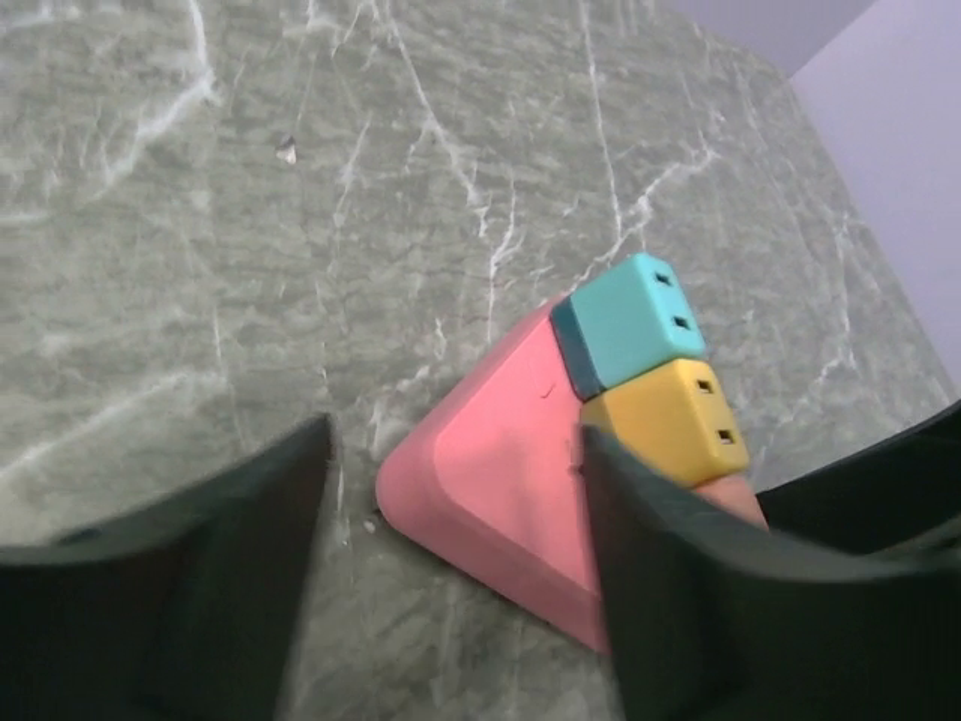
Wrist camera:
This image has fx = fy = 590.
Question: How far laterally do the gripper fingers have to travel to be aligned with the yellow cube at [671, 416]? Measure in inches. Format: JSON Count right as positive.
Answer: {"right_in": 2.7}

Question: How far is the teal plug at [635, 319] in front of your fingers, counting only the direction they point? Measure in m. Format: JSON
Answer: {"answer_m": 0.062}

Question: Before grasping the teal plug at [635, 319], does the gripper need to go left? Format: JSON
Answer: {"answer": false}

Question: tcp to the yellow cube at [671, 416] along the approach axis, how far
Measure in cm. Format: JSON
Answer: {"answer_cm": 2.8}

